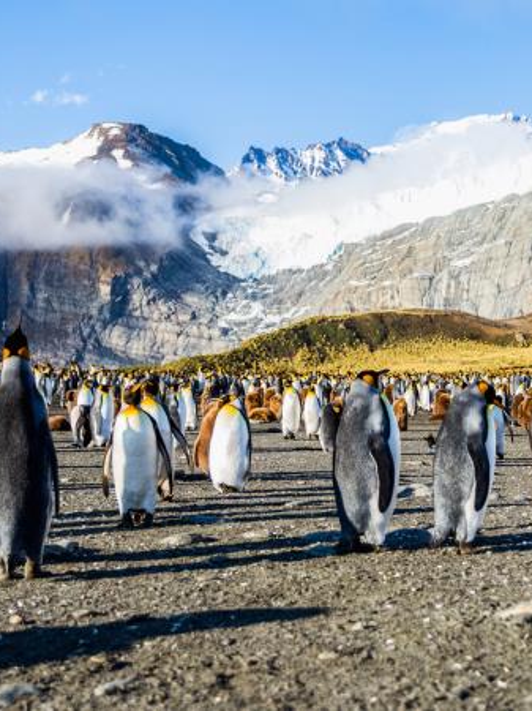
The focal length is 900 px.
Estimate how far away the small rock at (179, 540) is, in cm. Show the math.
Endpoints: (160, 542), (203, 537)
Physical span: about 35.2 cm
Span in the image = sqrt((203 - 160)^2 + (542 - 537)^2) = 43 px
Depth = focal length * physical span / span in the image = 900 * 35.2 / 43 = 736.7 cm
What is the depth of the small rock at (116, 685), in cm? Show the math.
Endpoints: (93, 692), (134, 681)
Physical span: about 17.8 cm
Span in the image = sqrt((134 - 93)^2 + (692 - 681)^2) = 42 px
Depth = focal length * physical span / span in the image = 900 * 17.8 / 42 = 381.4 cm
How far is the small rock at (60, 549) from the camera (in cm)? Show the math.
Endpoints: (44, 549), (80, 548)
Physical span: about 27.1 cm
Span in the image = sqrt((80 - 44)^2 + (549 - 548)^2) = 36 px
Depth = focal length * physical span / span in the image = 900 * 27.1 / 36 = 677.5 cm
